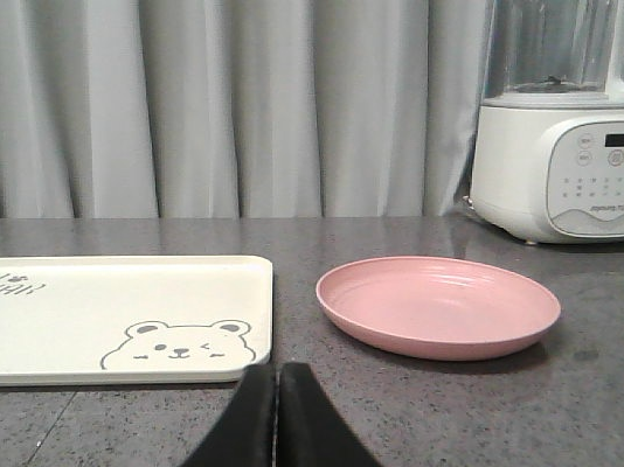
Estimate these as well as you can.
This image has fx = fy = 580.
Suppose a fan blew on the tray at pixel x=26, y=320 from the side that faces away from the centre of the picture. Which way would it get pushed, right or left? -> Right.
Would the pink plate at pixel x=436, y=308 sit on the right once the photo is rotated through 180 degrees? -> No.
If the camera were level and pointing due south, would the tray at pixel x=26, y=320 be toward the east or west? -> East.
